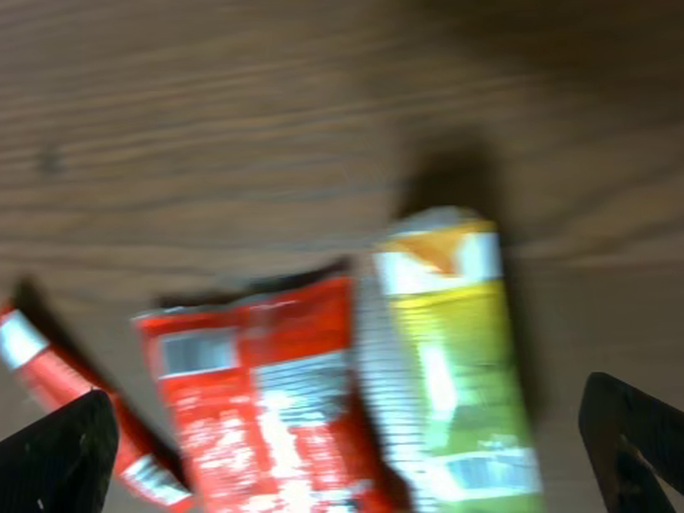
### Report the depth value at the spot at pixel x=241, y=124.
A: 39.2cm
B: 22.5cm
B

### i need the depth for the spot at pixel x=67, y=220
A: 24.9cm
B: 42.8cm
A

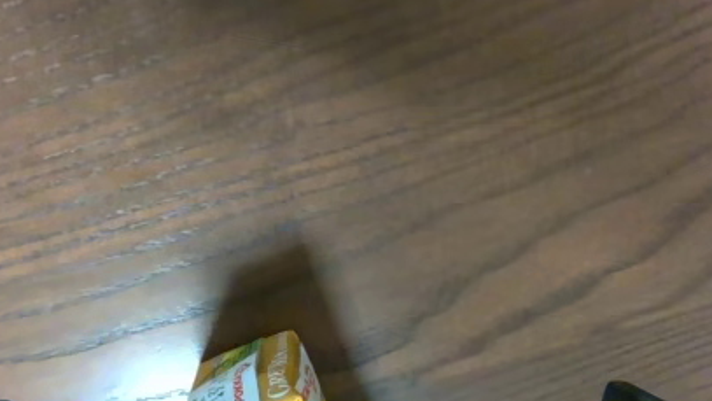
### Report the depth value at the spot at pixel x=392, y=351.
A: 11.2cm
B: 20.5cm
C: 37.6cm
B

### i need the depth for the spot at pixel x=635, y=158
A: 35.9cm
B: 12.5cm
C: 7.3cm
D: 21.1cm
D

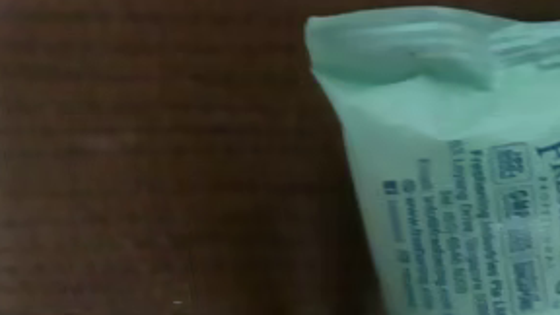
### Report the depth value at the spot at pixel x=14, y=292.
A: 9.5cm
B: 16.8cm
A

### i need the depth for the spot at pixel x=150, y=197
A: 9.4cm
B: 17.3cm
A

